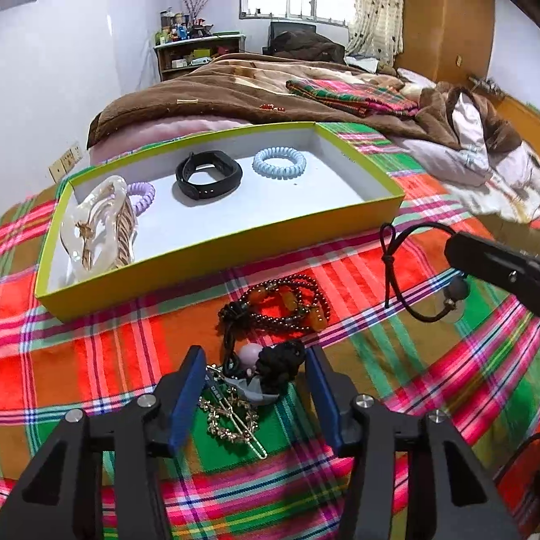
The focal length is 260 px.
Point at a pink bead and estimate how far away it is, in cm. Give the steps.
Position in the image: (249, 351)
Edges: (242, 367), (253, 343)
Size in pixels = sqrt((253 - 242)^2 + (367 - 343)^2) = 26 px
Actual size: about 1.3 cm
Depth = focal length * actual size / size in pixels = 260 * 1.3 / 26 = 13.0 cm
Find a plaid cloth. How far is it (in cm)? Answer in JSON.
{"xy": [360, 100], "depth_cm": 45.2}
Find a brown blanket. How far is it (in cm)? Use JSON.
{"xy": [233, 85], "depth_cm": 48.6}
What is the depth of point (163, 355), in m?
0.134
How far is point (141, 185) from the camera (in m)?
0.216
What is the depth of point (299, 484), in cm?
9.4
